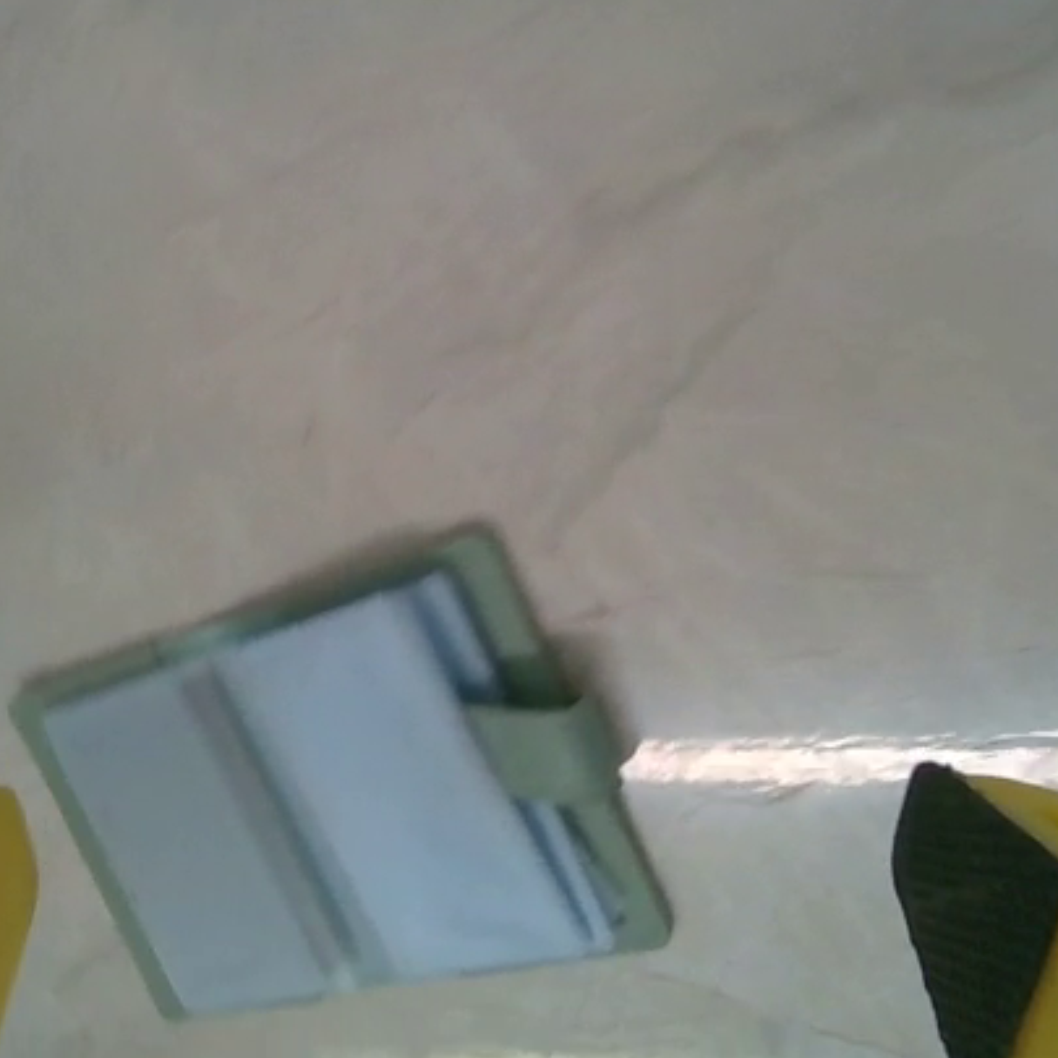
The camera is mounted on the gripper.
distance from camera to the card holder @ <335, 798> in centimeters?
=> 24.4
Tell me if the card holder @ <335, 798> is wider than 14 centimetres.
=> Nope.
